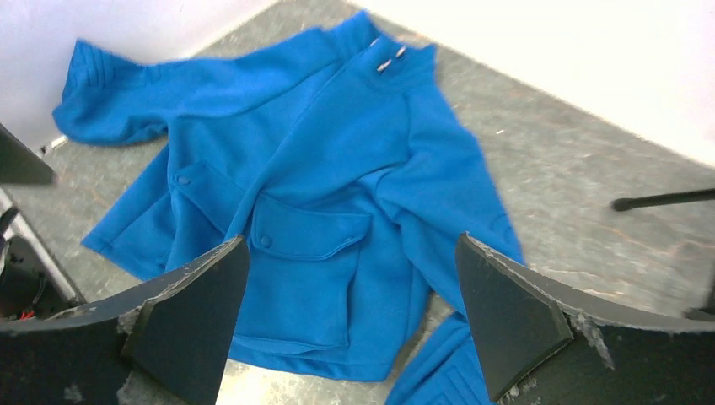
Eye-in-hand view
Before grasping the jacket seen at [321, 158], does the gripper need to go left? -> Yes
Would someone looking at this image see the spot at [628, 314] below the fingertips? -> Yes
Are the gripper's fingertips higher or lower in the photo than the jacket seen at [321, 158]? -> Lower
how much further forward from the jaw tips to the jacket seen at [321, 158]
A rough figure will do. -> 28 centimeters
